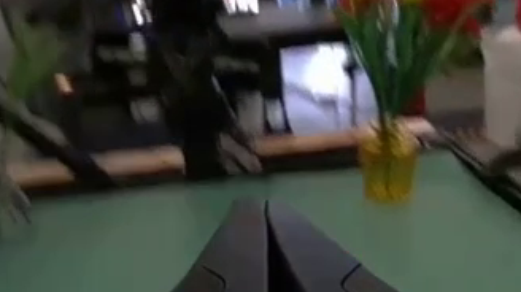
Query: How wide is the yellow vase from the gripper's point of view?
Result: 67mm
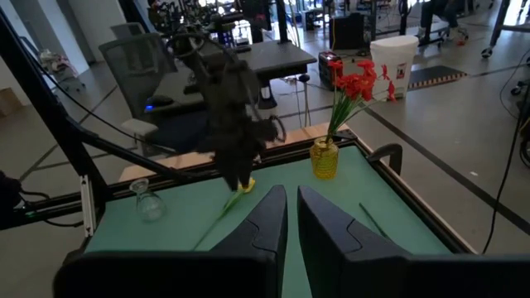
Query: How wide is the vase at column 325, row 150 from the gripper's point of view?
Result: 68mm
